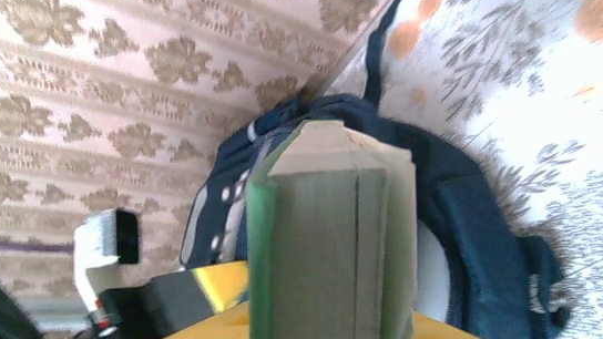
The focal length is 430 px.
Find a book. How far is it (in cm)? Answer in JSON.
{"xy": [330, 197], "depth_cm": 4.8}
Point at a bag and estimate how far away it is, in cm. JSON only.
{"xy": [486, 269], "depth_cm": 25.2}
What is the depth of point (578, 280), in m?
0.263
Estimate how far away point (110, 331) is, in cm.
27.2
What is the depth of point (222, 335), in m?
0.073
